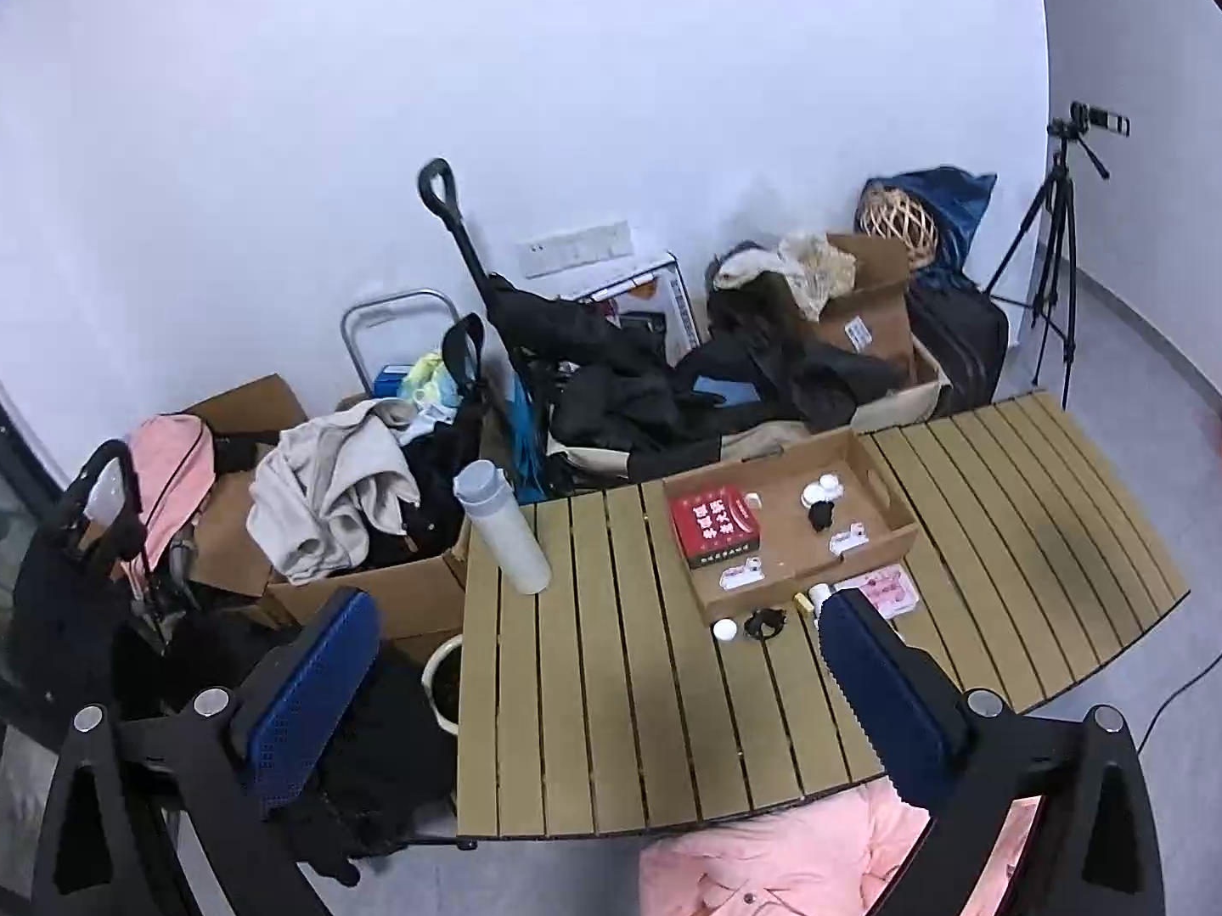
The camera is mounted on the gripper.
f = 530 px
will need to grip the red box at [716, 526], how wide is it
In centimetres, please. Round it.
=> The red box at [716, 526]: about 11 centimetres.
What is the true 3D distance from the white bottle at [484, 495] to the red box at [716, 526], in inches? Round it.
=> Somewhere around 12 inches.
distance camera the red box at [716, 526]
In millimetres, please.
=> The red box at [716, 526] sits about 693 millimetres away.
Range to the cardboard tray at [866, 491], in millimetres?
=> It's about 707 millimetres away.
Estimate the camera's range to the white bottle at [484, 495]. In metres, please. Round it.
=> Estimated at 0.58 metres.
